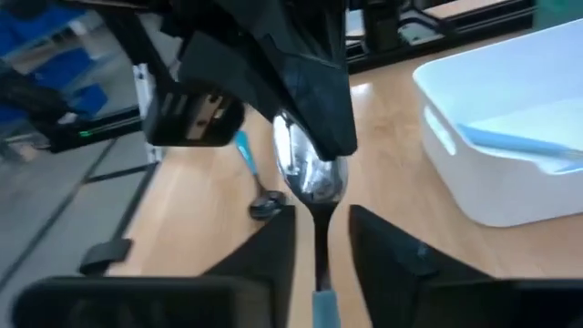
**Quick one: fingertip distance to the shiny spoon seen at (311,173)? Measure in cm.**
1.8

